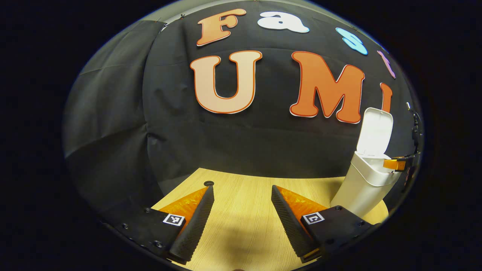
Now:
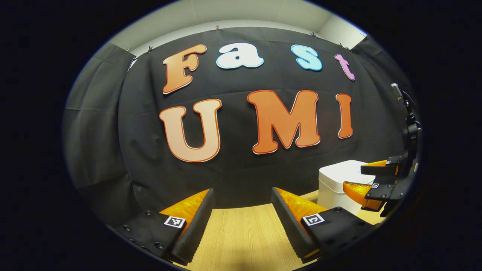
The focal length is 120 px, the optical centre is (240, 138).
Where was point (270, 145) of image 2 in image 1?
[310, 109]
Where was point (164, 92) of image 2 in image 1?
[198, 44]
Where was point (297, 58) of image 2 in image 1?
[343, 37]
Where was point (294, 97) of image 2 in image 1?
[341, 68]
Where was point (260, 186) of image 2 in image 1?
[287, 154]
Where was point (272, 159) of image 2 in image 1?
[308, 126]
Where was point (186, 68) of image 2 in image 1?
[223, 25]
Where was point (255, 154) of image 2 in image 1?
[291, 115]
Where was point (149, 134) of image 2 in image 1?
[176, 84]
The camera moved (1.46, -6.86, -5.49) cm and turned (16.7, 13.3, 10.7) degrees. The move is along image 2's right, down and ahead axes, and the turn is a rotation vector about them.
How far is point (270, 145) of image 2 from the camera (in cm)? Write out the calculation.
In image 1: (310, 109)
Lens distortion: too large to triangulate
Estimated depth ≈ 50.0 cm
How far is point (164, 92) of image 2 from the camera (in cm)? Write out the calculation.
In image 1: (198, 44)
Lens distortion: too large to triangulate
Estimated depth ≈ 47.8 cm
